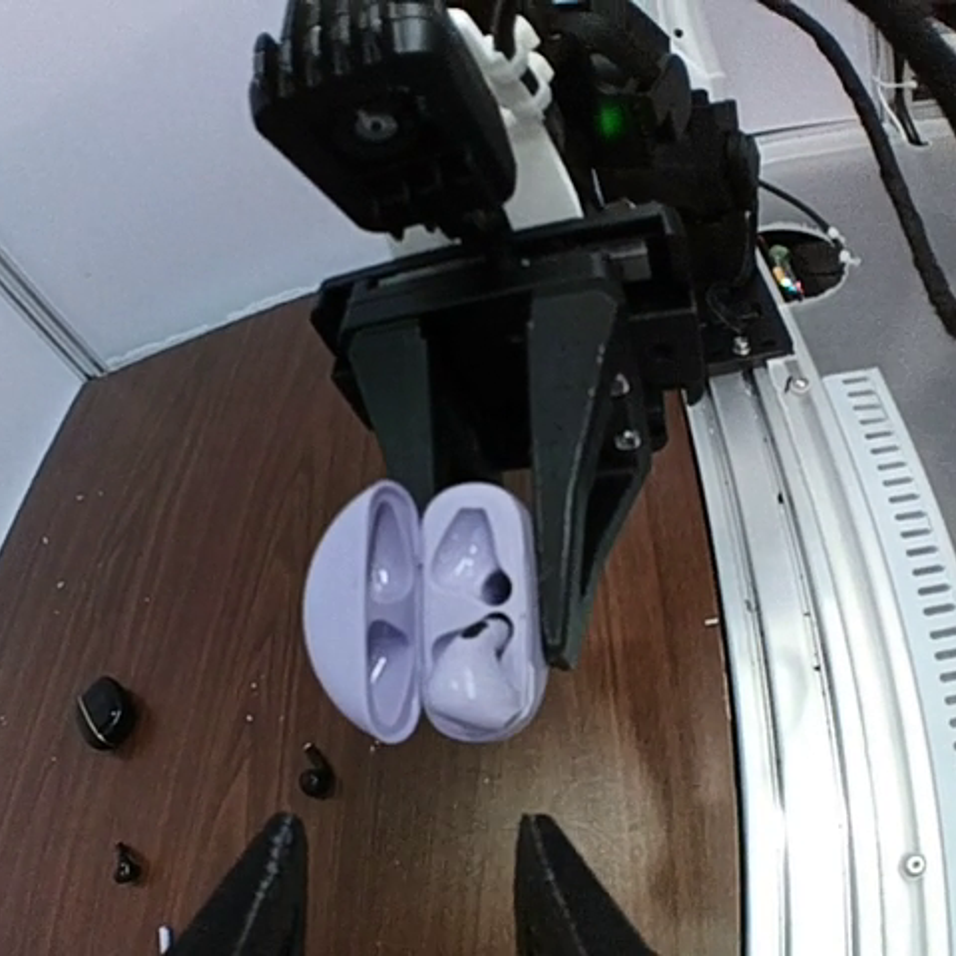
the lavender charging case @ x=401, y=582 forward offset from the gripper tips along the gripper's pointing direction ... 4 centimetres
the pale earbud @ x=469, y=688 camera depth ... 11 centimetres
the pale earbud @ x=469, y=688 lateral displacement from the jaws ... right by 1 centimetre
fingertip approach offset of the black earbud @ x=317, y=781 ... 18 centimetres
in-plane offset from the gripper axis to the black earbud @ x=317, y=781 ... left by 5 centimetres and down by 19 centimetres
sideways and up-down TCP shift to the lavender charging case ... left by 0 centimetres and up by 2 centimetres
